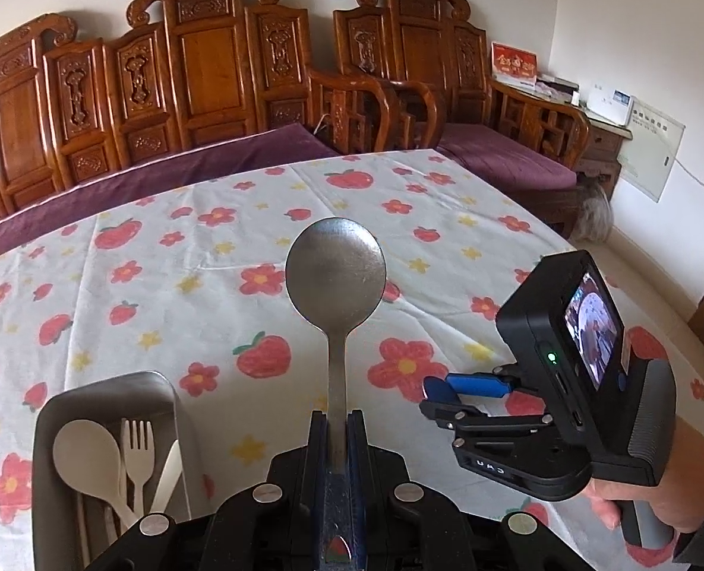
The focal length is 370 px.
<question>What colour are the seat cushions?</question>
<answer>Dark purple</answer>
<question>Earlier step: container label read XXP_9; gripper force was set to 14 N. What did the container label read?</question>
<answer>XXP_9</answer>
<question>Could you estimate how far the large metal spoon at [337, 272] is from the camera? Roughly is fine.</question>
<answer>approximately 16 cm</answer>
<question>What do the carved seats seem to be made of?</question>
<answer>Polished wood</answer>
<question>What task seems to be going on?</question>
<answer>Sorting utensils into a container</answer>
